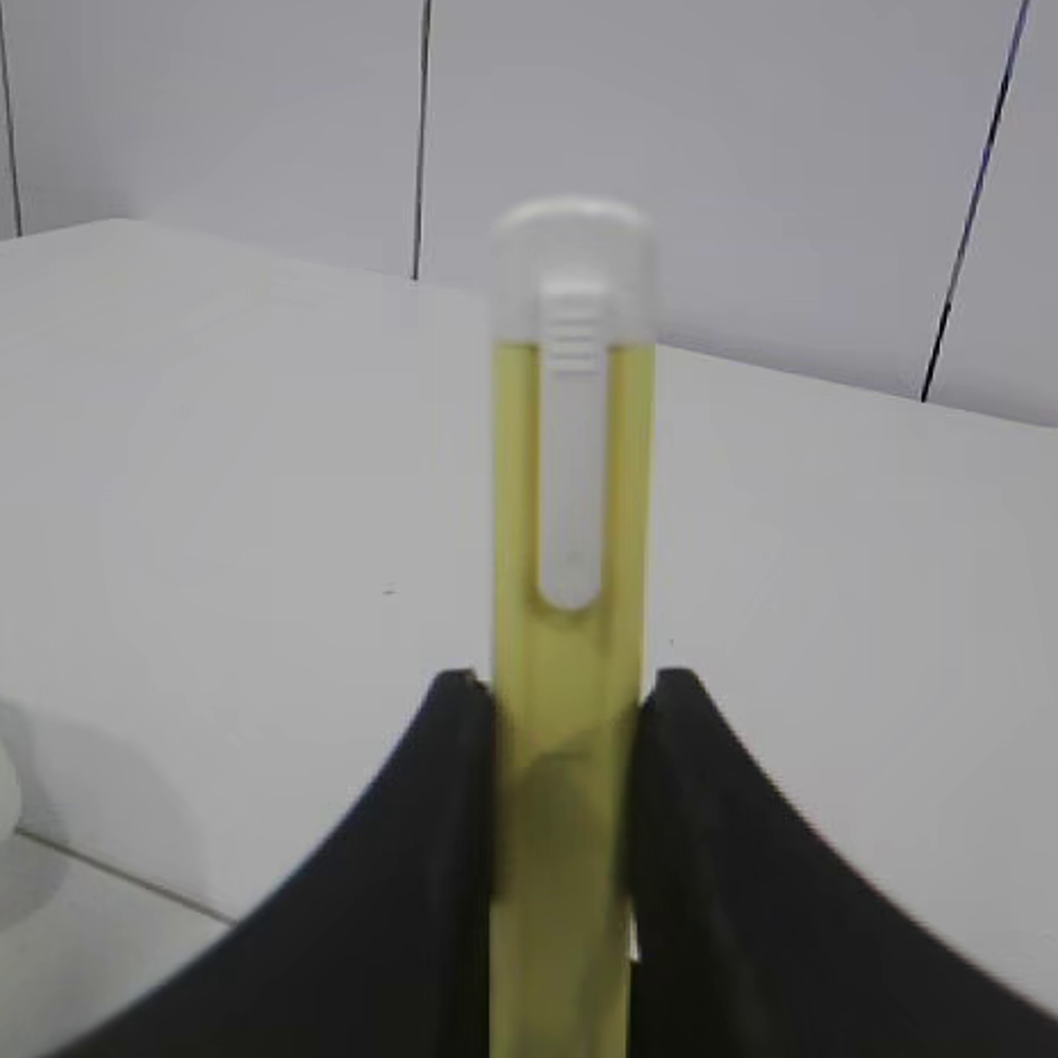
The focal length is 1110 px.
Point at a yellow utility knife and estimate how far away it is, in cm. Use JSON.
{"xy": [572, 296], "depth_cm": 9.8}
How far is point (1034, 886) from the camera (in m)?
0.348
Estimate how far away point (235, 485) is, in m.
0.540
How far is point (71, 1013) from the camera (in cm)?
27.2
